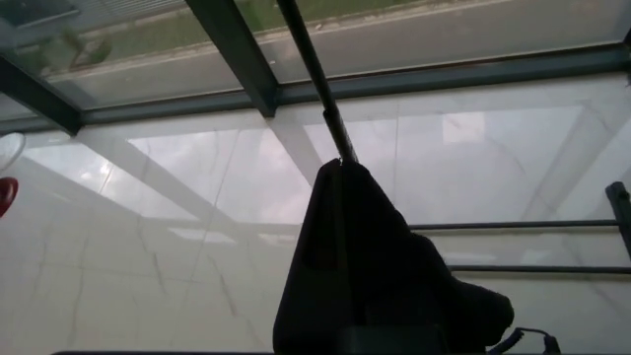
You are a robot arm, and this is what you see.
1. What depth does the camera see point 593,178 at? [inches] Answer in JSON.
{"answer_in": 39}
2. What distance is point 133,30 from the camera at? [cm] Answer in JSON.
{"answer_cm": 138}
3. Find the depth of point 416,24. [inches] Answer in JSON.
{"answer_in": 46}
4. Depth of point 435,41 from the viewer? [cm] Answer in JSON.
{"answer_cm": 122}
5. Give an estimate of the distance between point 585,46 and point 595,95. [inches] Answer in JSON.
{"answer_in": 7}
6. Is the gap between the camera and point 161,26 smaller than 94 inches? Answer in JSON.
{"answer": true}
